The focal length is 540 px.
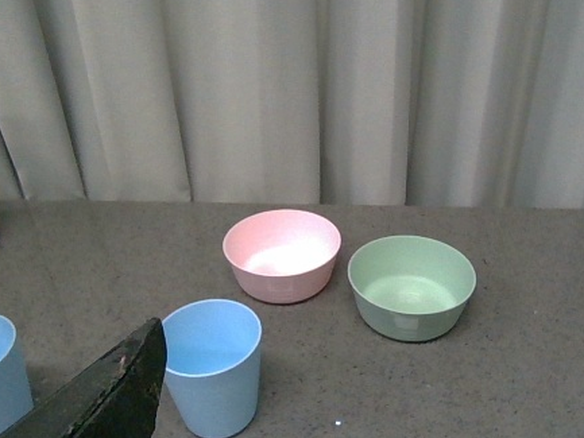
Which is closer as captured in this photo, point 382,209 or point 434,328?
point 434,328

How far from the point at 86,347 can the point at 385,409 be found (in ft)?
0.899

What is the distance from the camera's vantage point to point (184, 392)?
0.371m

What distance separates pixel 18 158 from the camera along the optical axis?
702 mm

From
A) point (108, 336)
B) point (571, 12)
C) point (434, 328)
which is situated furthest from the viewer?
point (571, 12)

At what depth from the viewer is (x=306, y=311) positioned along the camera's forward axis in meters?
0.527

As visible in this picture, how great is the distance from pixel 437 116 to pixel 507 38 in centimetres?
12.5

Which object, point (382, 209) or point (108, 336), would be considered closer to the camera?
point (108, 336)

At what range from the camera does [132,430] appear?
0.088m

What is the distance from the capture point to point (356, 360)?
0.468 m

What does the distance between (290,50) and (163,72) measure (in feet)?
0.493

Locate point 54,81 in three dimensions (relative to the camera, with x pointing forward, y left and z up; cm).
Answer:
(65.8, 28.2, 16.5)

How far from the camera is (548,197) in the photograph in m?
0.703

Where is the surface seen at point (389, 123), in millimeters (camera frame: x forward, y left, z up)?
(642, -118, 116)

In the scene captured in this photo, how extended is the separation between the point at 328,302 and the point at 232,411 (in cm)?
17.7

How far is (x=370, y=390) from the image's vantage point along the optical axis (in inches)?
17.30

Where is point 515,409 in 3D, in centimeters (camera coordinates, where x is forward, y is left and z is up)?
(41.4, -17.8, -15.1)

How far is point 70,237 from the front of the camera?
66.1 centimetres

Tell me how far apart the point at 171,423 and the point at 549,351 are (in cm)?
32.8

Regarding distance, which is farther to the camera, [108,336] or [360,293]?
[108,336]

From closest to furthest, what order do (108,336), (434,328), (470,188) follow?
(434,328)
(108,336)
(470,188)

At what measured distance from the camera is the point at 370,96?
63.2 cm

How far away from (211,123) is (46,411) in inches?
24.18
